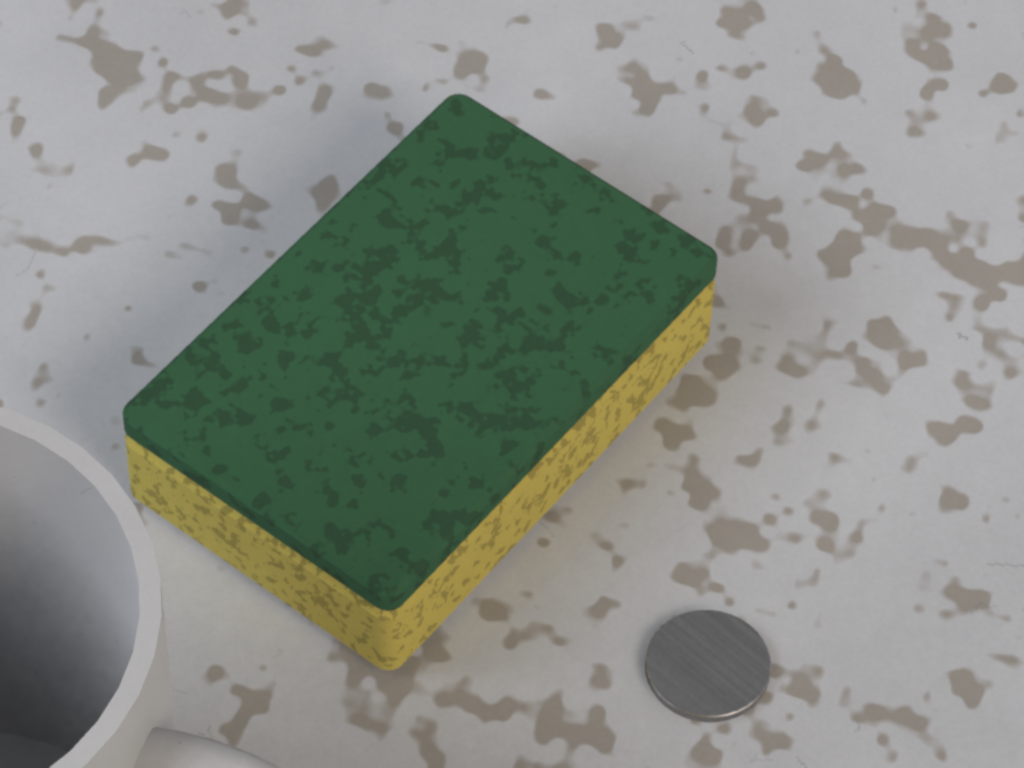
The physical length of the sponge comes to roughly 9.3 centimeters.
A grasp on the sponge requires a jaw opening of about 6.2 centimeters.
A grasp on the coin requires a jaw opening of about 2.1 centimeters.
